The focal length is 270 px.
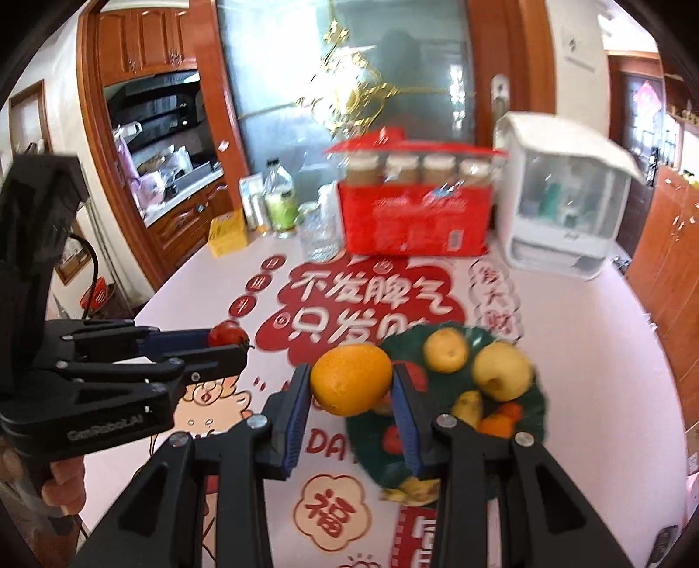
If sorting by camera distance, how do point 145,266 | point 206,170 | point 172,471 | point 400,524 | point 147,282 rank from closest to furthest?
1. point 172,471
2. point 400,524
3. point 145,266
4. point 147,282
5. point 206,170

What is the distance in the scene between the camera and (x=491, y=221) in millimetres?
552

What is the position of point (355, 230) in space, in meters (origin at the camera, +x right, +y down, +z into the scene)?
(0.009, -0.133, 0.490)

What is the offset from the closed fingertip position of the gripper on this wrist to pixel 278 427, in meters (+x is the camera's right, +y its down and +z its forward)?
(-0.023, 0.002, -0.056)

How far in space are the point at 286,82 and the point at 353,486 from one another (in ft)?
2.557

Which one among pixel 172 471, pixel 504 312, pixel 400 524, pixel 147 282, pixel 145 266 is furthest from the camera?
pixel 147 282

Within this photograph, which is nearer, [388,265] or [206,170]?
[388,265]

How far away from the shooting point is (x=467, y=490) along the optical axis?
1.82 inches

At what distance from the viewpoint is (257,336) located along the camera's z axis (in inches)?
15.99

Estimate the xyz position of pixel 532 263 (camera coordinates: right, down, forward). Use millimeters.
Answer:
(361, -74, 438)

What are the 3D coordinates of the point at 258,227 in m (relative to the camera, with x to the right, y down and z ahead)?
(-0.242, -0.193, 0.658)

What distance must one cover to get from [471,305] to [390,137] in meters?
0.319

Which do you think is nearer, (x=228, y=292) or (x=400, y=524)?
(x=400, y=524)

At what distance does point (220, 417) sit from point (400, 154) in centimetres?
49.5

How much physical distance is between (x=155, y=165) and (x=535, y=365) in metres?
1.966

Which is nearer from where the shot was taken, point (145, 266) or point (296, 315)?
point (296, 315)

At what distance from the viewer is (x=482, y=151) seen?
372 millimetres

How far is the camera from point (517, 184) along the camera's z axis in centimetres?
35.2

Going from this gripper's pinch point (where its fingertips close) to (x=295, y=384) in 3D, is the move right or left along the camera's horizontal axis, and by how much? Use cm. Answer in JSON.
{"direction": "left", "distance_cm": 2.1}

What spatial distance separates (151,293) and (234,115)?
44.47 inches

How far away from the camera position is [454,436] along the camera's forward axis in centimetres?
6.6

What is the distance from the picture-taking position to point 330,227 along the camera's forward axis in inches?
20.64

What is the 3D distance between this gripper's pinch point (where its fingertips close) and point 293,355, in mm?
260

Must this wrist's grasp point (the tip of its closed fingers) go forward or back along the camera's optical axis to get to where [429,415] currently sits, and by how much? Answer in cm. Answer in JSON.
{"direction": "back", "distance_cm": 5.0}

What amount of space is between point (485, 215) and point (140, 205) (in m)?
1.525

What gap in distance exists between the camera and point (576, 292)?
38.3 centimetres

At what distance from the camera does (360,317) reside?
41.2 centimetres
